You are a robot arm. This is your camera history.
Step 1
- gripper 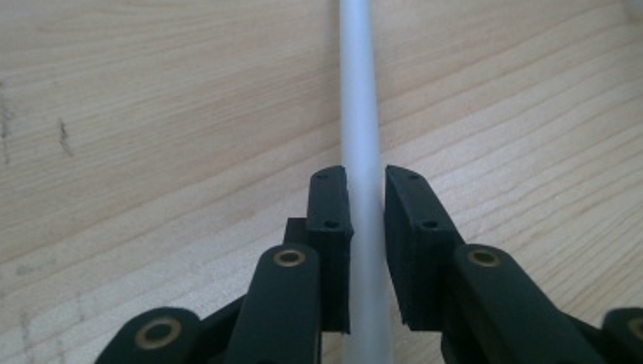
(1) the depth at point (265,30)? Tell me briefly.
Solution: The depth of point (265,30) is 6.9 inches.
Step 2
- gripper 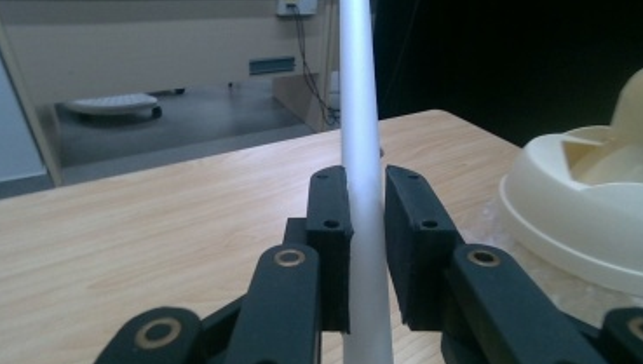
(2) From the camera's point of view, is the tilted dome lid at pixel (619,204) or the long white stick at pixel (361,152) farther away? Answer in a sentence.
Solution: Between the long white stick at pixel (361,152) and the tilted dome lid at pixel (619,204), the more distant from the lens is the tilted dome lid.
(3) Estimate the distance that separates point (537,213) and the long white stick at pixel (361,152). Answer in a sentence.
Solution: The segment joining point (537,213) and the long white stick at pixel (361,152) has a length of 7.0 inches.
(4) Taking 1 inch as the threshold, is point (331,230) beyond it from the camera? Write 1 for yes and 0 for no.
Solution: 1
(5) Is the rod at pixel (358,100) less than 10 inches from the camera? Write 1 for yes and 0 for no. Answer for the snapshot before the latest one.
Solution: 1
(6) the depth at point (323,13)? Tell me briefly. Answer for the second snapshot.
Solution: In camera coordinates, point (323,13) has a depth of 62.6 inches.
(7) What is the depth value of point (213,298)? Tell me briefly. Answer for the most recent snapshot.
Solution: The distance between the lens and point (213,298) is 13.3 inches.
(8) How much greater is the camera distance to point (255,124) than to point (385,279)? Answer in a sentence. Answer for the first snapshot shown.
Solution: Along the depth axis, point (255,124) lies beyond point (385,279) by 2.4 inches.
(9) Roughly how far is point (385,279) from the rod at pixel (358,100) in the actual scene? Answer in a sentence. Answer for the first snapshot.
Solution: Measured in 3D, the distance from point (385,279) to the rod at pixel (358,100) is 2.4 inches.
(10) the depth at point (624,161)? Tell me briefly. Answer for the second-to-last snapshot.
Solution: Along the camera's viewing axis, point (624,161) is 5.9 inches out.
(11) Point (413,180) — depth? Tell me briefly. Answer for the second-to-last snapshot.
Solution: The depth of point (413,180) is 3.7 inches.
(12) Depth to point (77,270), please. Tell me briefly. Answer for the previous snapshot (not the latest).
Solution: Point (77,270) sits 5.1 inches from the camera.
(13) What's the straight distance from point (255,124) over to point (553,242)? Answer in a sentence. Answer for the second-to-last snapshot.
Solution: The real-world distance between point (255,124) and point (553,242) is approximately 4.8 inches.
